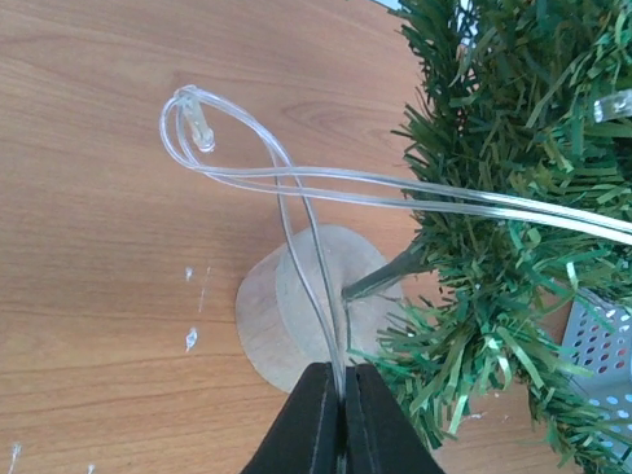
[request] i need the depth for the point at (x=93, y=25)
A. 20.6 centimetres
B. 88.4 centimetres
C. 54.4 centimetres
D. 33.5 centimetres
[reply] D
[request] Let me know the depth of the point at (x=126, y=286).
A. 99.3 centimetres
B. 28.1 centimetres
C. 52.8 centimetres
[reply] B
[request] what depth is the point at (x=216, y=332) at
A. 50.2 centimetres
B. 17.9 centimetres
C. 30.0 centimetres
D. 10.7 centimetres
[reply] C
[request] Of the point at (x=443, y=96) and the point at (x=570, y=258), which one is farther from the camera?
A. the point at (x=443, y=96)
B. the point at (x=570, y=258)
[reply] A
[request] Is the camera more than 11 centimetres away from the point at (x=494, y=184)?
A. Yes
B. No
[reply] A
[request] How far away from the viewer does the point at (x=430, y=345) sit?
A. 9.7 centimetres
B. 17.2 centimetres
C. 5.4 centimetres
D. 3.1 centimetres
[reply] B
